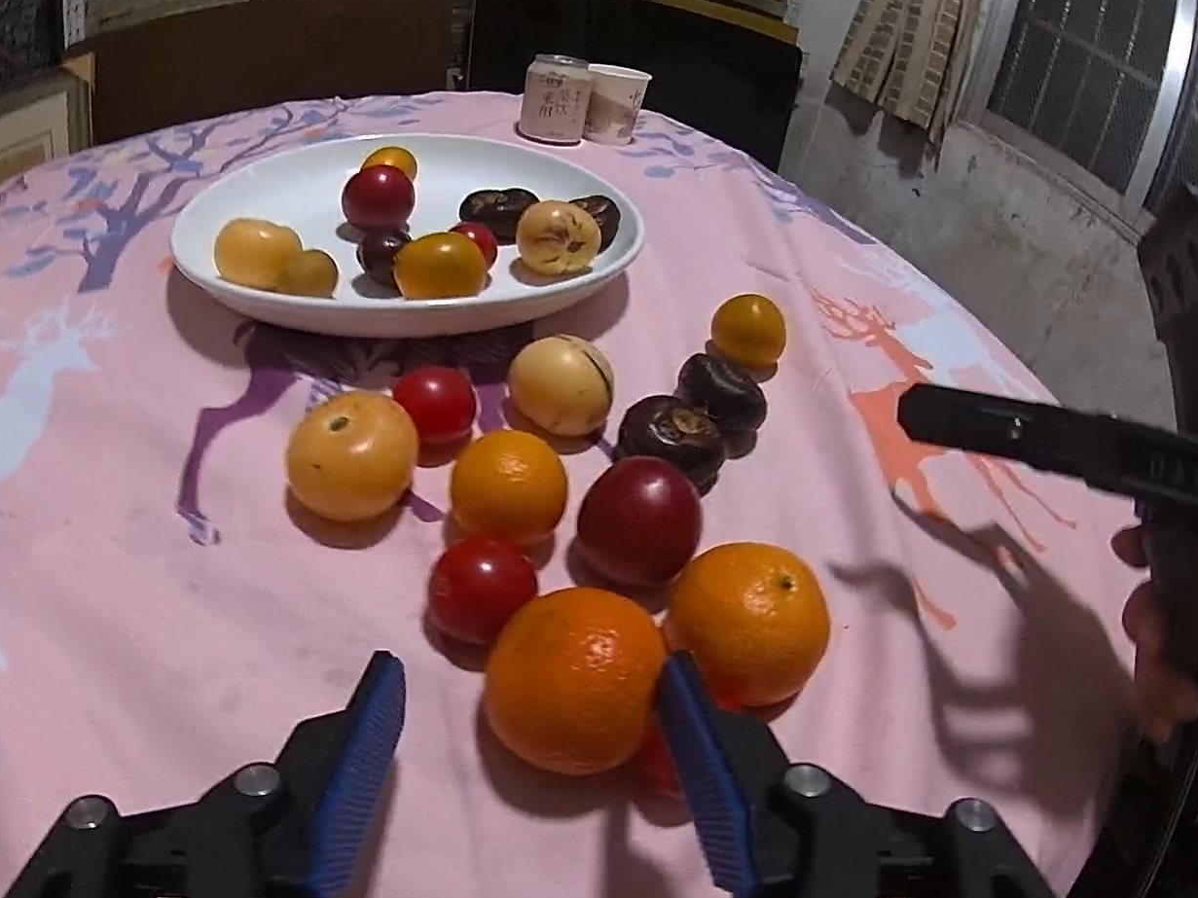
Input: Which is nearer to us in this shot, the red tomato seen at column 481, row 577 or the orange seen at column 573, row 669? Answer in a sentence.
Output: The orange is closer.
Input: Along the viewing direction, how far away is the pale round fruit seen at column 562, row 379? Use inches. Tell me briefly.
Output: 8.2 inches.
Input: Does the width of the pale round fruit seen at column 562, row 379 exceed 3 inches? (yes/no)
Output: no
